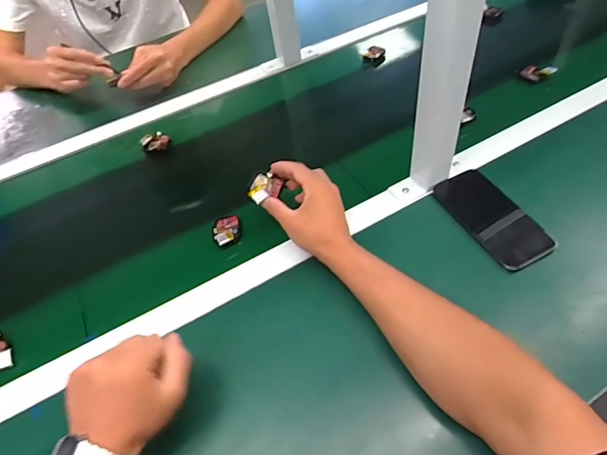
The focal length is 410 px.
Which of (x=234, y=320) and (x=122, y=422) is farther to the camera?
(x=234, y=320)

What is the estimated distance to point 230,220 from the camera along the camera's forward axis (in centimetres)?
57.6

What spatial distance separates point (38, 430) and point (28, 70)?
2.481 feet

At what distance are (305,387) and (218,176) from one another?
2.571ft

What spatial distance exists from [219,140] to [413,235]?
64.7 centimetres

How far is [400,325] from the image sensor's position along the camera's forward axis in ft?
1.327

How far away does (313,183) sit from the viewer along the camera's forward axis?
0.483 meters

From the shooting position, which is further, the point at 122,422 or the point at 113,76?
the point at 113,76

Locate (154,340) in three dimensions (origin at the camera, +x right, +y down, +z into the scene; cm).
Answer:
(-13.7, 10.4, 38.0)

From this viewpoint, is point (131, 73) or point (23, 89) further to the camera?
point (23, 89)

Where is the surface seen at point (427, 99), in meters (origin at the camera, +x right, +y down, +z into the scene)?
(0.146, -0.150, 0.475)

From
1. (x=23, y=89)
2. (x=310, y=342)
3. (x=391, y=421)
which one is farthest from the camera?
(x=23, y=89)

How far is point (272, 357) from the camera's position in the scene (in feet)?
1.582

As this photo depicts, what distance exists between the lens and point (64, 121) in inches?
31.57

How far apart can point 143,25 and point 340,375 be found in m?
0.947

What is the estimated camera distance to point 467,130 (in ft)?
2.122

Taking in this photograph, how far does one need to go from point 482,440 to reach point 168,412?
0.276 m

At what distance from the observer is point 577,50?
106.3cm

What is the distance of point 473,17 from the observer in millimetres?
391

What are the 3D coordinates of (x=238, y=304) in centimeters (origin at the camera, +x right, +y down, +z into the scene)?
(-8.0, 9.6, 51.1)

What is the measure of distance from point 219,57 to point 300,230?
2.018 feet

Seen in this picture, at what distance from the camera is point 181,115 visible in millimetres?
878

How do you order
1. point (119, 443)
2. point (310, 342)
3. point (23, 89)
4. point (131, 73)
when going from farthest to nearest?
point (23, 89) → point (131, 73) → point (310, 342) → point (119, 443)
